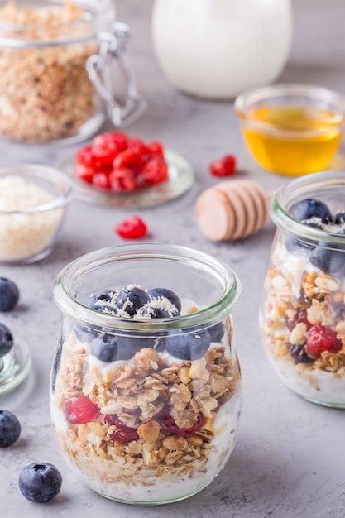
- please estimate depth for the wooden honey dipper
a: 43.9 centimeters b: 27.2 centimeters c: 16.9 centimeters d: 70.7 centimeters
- d
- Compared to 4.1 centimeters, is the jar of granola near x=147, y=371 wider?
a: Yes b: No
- a
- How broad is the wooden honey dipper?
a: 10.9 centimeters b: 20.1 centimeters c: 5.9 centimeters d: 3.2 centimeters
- d
